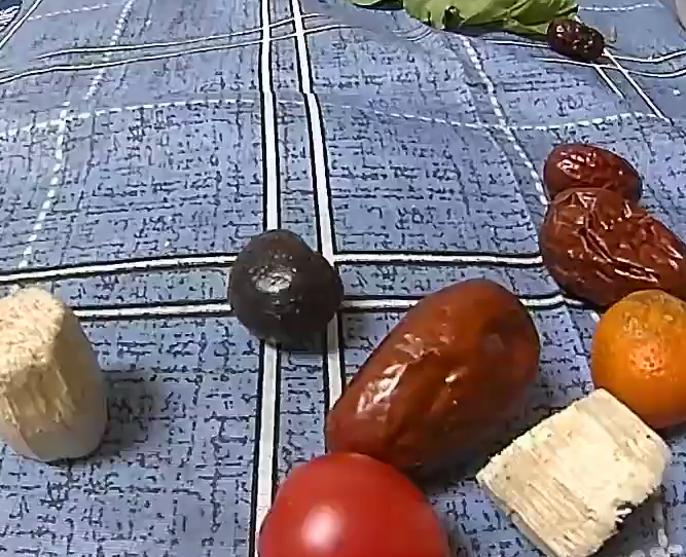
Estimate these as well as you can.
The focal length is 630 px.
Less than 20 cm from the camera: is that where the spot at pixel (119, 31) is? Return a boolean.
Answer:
false
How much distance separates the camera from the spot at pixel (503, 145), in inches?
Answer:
8.3 in
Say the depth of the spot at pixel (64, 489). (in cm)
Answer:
11.5 cm
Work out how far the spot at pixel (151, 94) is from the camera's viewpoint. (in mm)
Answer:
226 mm
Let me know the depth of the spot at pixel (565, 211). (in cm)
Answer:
15.7 cm
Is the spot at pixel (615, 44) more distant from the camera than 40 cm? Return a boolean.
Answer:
false
